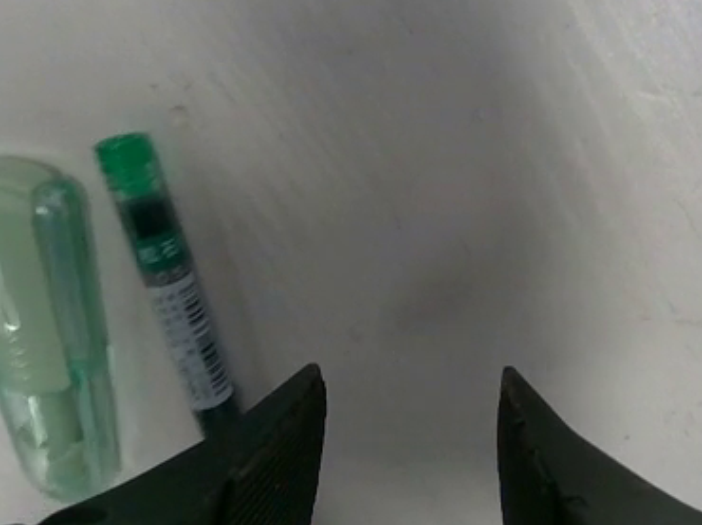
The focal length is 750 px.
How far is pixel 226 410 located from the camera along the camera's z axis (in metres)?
0.16

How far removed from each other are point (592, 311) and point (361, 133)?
5.5 cm

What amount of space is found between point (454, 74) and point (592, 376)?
66 millimetres

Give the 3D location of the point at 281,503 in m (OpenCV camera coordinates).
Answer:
(-0.010, 0.035, 0.107)

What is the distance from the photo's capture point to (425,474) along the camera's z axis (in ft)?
0.55

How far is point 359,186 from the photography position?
0.14 metres

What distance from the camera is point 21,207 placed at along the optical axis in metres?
0.15

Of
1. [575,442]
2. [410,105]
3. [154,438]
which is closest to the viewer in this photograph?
[575,442]

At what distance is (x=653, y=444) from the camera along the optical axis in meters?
0.15

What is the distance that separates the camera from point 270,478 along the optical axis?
101 millimetres

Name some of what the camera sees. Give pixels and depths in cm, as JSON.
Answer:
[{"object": "mint-green stick", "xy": [29, 328], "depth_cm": 16.3}, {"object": "thin dark pen", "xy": [171, 281], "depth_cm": 15.4}]

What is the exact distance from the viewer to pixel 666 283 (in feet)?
0.43

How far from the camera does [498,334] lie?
14.6 cm

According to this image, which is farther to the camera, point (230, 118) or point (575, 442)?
point (230, 118)

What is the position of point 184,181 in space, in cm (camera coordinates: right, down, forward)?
(-3.1, -1.6, 14.9)

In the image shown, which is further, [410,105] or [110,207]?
[110,207]

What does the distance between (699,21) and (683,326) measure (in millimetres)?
56

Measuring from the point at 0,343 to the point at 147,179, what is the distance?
0.172ft
